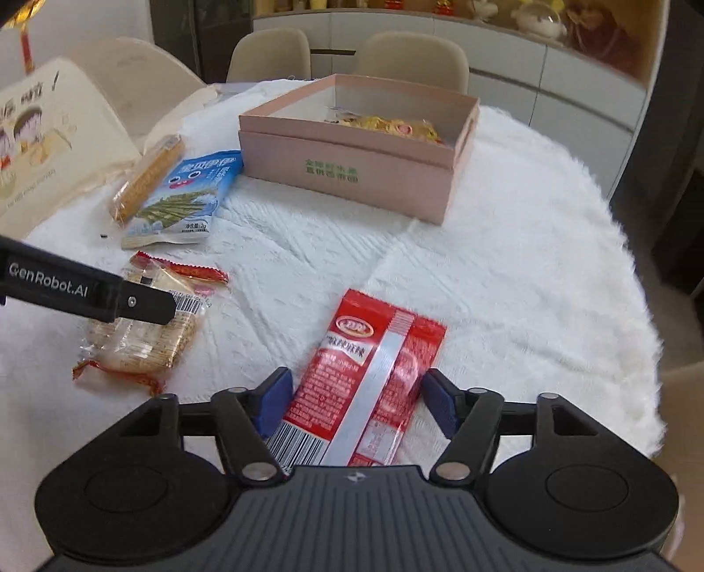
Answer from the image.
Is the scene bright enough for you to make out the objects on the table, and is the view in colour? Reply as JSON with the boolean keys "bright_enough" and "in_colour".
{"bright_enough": true, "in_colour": true}
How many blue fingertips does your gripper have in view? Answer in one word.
Two
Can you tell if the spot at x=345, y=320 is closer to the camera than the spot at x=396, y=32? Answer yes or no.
yes
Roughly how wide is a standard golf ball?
A standard golf ball is about 4.3 centimetres across.
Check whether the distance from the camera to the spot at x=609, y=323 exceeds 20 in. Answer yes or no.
no
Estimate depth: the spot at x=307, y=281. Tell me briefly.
8.4 in, roughly.
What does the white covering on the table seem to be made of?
It seems to be made of a soft fabric with a fluffy, fringed edge.
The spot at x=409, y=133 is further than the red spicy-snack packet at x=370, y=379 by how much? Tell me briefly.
The spot at x=409, y=133 is farther by 5.6 in.
